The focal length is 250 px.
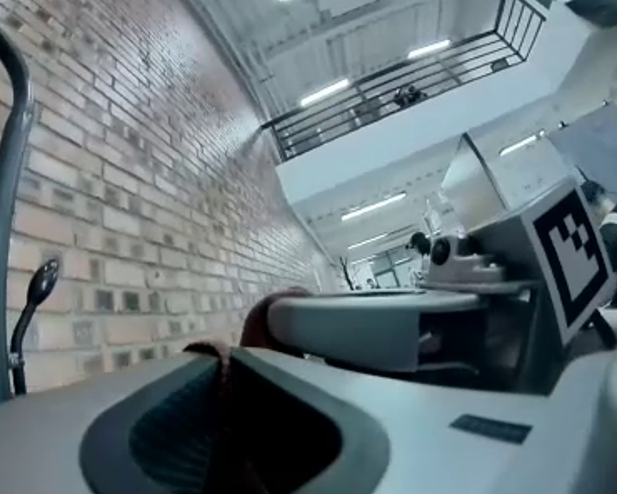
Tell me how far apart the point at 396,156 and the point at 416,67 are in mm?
1816

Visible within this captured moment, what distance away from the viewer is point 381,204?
4.523m

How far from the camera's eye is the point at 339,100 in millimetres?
3604

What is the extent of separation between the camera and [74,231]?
32.8cm

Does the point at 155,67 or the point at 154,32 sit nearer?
the point at 155,67

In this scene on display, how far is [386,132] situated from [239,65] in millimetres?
2938

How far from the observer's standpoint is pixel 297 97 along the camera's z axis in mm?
5221

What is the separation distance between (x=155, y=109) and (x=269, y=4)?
13.994ft

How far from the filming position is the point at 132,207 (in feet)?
1.658

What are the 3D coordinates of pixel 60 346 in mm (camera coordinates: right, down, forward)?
(-362, 171, 254)

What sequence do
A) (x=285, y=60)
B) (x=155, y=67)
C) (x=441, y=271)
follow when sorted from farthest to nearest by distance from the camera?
(x=285, y=60) > (x=155, y=67) > (x=441, y=271)

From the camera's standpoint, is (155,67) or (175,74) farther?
(175,74)

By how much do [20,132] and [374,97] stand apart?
4.189m

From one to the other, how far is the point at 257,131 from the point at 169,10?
1.788 m

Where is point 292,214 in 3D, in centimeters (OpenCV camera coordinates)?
(-19.1, -41.1, 320.6)

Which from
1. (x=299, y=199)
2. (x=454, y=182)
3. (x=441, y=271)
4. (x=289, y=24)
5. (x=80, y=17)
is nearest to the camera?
(x=441, y=271)

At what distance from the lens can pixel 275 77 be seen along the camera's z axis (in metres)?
4.464

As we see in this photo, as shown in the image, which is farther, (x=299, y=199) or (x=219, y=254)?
(x=299, y=199)

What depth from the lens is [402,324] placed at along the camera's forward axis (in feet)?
0.369

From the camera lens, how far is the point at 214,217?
3.133ft

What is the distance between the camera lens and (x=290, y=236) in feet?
8.370

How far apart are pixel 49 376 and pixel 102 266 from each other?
0.753ft

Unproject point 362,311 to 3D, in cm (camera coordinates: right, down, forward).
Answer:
(2.5, 2.8, 11.6)
